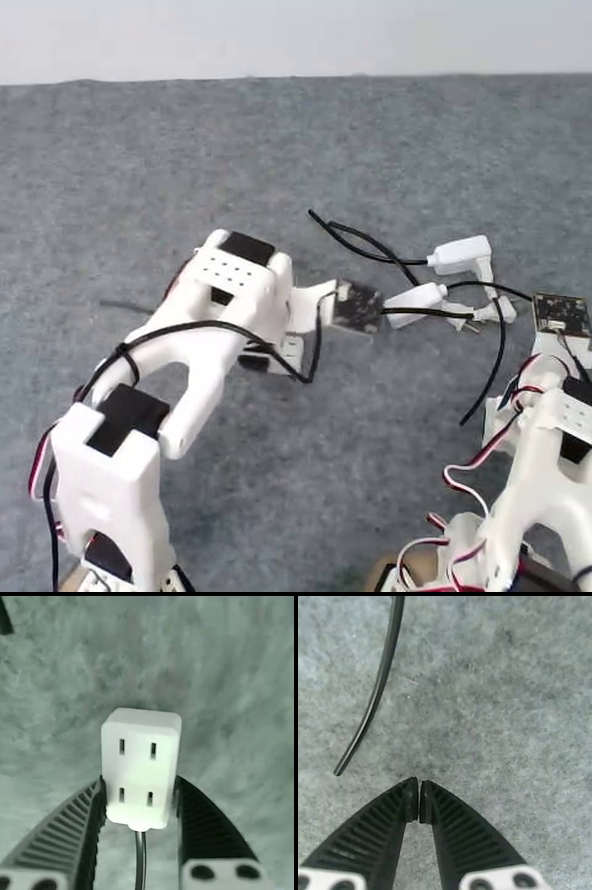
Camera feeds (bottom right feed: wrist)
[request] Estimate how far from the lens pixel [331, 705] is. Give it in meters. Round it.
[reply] Roughly 0.12 m.
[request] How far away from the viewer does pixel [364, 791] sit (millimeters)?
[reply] Roughly 130 mm.
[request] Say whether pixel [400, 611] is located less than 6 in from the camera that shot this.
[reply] Yes.
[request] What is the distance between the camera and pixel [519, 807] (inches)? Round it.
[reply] Roughly 5 in.
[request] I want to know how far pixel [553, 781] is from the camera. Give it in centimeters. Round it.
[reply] Roughly 13 cm.
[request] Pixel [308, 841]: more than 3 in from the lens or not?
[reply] Yes.
